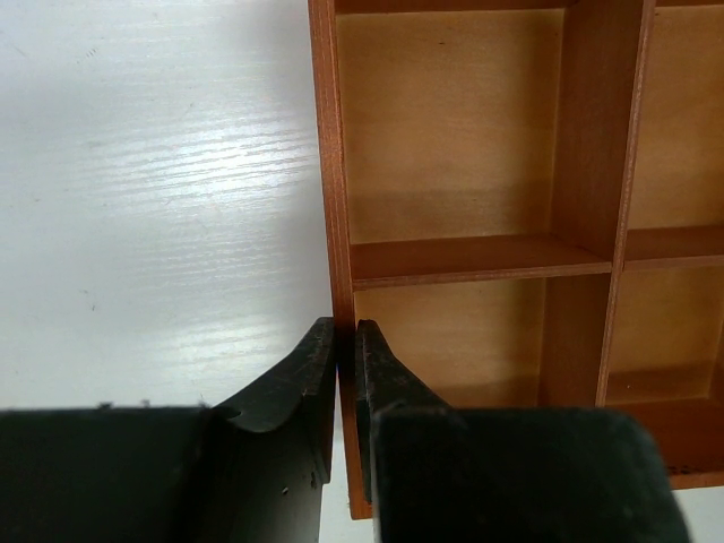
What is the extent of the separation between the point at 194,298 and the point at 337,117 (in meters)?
0.104

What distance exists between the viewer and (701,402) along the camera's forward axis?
0.202 meters

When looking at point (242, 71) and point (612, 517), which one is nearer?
point (612, 517)

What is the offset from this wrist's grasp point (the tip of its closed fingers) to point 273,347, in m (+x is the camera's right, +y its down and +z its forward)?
(-0.033, 0.013, 0.038)

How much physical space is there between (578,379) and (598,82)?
0.331ft

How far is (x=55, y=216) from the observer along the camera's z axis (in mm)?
166

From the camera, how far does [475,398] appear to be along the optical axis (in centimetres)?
19.8

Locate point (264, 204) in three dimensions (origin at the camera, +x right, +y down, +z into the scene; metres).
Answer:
(-0.039, -0.028, 0.169)

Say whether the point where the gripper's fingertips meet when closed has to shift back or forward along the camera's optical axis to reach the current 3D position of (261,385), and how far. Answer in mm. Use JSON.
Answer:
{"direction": "back", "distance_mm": 60}

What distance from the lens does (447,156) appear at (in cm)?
16.5

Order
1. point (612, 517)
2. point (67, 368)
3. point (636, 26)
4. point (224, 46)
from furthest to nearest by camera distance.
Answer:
point (67, 368) → point (224, 46) → point (636, 26) → point (612, 517)

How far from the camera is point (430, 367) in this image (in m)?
0.192

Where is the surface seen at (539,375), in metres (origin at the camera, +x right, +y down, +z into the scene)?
(0.077, 0.043, 0.196)

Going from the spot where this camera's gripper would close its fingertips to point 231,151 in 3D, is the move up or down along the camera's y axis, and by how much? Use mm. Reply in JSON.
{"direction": "up", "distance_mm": 63}

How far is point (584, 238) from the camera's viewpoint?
0.152 metres

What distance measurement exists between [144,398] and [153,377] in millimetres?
12

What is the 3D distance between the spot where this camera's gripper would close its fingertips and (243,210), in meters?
0.062

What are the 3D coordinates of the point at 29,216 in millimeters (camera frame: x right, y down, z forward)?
(-126, -23, 165)

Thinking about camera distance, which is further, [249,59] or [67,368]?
[67,368]

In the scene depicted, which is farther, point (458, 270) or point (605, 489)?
point (458, 270)

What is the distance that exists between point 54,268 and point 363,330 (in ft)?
0.430

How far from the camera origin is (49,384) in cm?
18.7

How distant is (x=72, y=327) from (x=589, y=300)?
19.9cm

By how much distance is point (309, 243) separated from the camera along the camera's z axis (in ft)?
0.573

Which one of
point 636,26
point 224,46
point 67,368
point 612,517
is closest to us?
point 612,517

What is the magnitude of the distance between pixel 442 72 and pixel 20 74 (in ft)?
0.477

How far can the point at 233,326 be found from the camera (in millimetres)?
184
